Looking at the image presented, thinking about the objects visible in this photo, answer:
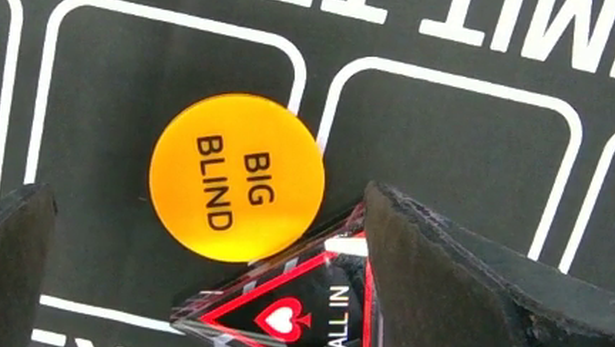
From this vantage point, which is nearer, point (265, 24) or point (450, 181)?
point (265, 24)

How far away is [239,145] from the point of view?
16.9 cm

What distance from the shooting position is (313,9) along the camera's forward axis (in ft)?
0.537

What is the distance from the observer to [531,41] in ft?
0.570

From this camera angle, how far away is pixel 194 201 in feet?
0.567

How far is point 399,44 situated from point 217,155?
2.27 inches

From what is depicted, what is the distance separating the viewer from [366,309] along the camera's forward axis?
0.610ft

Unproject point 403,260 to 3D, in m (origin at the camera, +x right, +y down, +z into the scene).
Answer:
(0.018, 0.017, 0.125)

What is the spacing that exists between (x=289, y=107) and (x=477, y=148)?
0.054 m

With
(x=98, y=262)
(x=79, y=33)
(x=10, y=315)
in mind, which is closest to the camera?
(x=10, y=315)

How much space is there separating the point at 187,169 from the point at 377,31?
0.064 meters

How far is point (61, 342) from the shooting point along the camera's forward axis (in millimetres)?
186

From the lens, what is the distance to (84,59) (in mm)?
160

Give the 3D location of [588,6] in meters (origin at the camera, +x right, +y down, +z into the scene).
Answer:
(0.073, -0.045, 0.172)

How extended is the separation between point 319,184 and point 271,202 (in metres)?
0.014

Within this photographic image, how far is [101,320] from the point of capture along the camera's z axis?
0.608 ft

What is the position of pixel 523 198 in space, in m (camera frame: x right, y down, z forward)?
(0.060, 0.007, 0.188)

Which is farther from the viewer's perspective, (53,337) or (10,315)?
(53,337)

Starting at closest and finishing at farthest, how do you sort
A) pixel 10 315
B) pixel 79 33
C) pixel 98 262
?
pixel 10 315 → pixel 79 33 → pixel 98 262

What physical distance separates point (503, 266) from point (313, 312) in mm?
91

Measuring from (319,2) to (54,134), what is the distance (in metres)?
0.082

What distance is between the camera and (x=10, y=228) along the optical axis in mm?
109

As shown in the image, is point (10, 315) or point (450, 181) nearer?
point (10, 315)
